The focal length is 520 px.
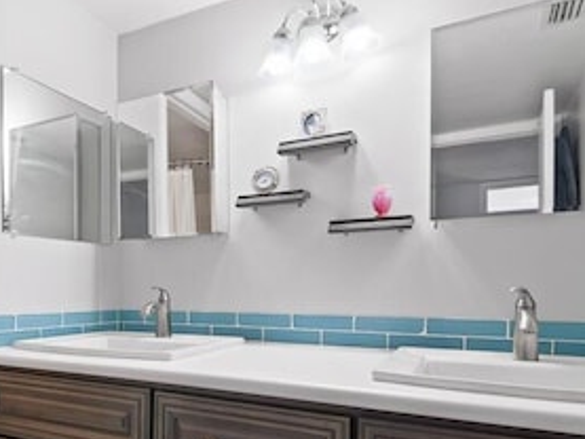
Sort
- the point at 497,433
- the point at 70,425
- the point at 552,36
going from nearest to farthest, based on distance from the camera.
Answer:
the point at 497,433
the point at 70,425
the point at 552,36

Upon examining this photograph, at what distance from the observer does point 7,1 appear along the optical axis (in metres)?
1.76

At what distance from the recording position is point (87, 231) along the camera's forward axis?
202cm

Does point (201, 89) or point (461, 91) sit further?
point (201, 89)

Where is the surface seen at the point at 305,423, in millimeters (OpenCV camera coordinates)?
(22, 428, 1052)

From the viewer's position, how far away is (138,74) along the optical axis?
2260 millimetres

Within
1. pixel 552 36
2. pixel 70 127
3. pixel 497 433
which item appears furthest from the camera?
pixel 70 127

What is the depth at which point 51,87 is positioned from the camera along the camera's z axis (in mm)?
1907

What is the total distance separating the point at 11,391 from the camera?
4.44 feet

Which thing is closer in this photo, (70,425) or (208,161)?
(70,425)

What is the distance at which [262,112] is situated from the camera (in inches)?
79.2

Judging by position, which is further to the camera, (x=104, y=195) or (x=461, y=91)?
(x=104, y=195)

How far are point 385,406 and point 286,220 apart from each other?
3.33ft

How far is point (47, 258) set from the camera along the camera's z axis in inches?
71.1

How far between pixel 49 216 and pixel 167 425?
3.43ft

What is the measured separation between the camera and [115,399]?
4.01 ft

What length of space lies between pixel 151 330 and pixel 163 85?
1014 mm

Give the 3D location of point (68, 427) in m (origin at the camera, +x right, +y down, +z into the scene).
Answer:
(-0.61, 0.57, 1.26)

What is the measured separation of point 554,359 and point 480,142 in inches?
25.4

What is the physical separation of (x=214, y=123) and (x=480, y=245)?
39.7 inches

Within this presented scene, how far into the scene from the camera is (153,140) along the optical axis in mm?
2126

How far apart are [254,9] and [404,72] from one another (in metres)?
0.63

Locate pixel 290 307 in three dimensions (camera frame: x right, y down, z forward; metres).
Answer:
(-0.02, 0.32, 1.87)
